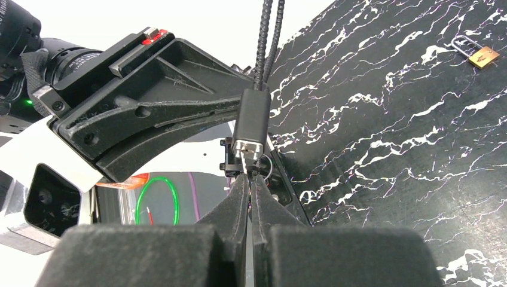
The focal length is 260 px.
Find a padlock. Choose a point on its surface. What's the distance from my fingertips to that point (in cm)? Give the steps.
Where the fingertips would meet: at (250, 179), depth ≈ 14.9 cm
Padlock: at (483, 57), depth ≈ 41.9 cm
Forward = object depth - fingertip depth = 41.9 - 14.9 = 27.0 cm
Right of the fingertips ≈ 37.7 cm
Down from the fingertips ≈ -16.4 cm
Total distance = √(forward² + right² + down²) = √(27.0² + 37.7² + (-16.4)²) = 49.2 cm
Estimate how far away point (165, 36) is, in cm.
18.2
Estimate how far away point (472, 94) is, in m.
0.423
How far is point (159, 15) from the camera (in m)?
0.548
